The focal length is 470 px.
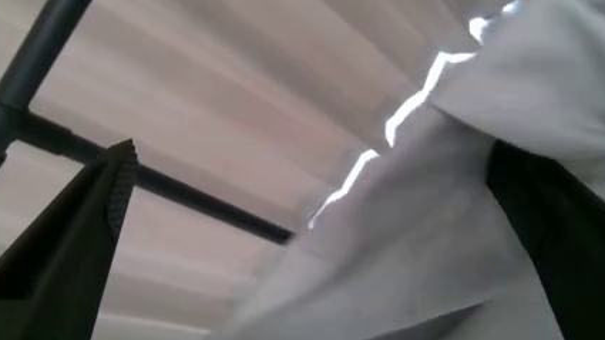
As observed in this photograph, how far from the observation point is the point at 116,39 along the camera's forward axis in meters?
0.990

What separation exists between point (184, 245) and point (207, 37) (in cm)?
63.0

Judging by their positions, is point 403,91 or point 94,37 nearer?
point 94,37

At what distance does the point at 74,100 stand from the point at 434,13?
985mm

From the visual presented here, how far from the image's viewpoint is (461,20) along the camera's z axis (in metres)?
1.379

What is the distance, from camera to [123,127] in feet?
3.668

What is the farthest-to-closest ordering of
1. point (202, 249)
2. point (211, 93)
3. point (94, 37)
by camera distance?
point (202, 249)
point (211, 93)
point (94, 37)

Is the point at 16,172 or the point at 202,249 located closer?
the point at 16,172

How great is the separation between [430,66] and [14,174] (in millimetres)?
1190

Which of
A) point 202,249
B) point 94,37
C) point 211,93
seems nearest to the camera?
point 94,37

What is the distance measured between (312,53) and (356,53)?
0.139 metres

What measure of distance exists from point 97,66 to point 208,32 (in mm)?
262

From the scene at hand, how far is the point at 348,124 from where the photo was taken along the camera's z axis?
4.480 feet

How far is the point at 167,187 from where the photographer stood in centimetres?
44.9

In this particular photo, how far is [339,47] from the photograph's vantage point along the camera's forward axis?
127.5 cm

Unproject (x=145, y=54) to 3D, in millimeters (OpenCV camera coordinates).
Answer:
(-359, -266, 1039)

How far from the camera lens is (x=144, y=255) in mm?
1327

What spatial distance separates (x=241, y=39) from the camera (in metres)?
1.111

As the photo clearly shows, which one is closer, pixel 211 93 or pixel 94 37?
pixel 94 37

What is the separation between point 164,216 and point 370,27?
30.45 inches

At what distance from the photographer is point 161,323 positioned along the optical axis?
1.408 m

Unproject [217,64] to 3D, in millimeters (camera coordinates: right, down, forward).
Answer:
(-209, -260, 1125)

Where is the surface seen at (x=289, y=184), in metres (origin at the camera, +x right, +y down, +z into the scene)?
(-0.040, 0.045, 1.459)
